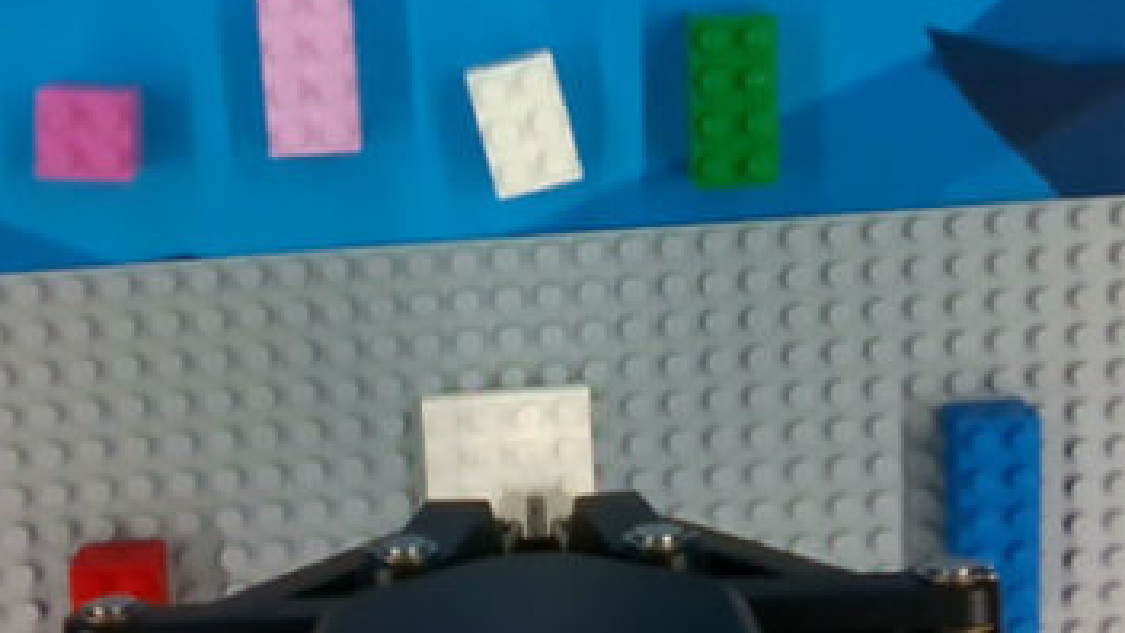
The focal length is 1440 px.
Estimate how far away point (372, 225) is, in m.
0.273
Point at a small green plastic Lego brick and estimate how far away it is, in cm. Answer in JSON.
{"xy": [736, 132], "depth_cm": 26.3}
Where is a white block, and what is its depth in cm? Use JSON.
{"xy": [516, 87], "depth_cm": 25.9}
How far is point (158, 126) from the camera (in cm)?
26.6
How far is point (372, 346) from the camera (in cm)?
27.6
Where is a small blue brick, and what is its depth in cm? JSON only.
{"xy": [992, 433], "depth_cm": 27.7}
